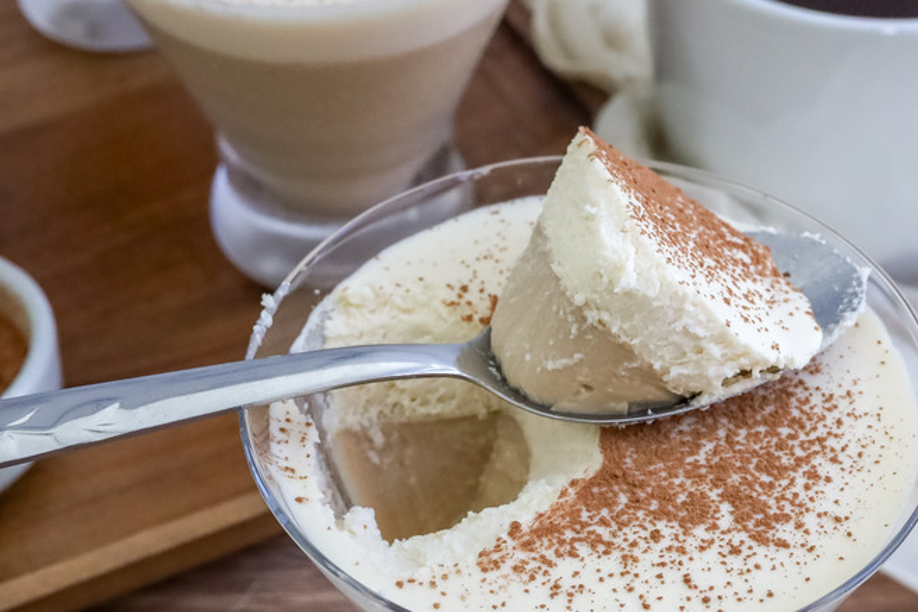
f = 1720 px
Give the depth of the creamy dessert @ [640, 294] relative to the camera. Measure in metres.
0.234

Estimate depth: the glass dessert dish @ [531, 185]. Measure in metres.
0.287

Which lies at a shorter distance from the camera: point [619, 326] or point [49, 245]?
point [619, 326]

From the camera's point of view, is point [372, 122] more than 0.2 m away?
yes

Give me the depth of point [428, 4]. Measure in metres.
0.290

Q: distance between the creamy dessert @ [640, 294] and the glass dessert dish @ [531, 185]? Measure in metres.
0.058

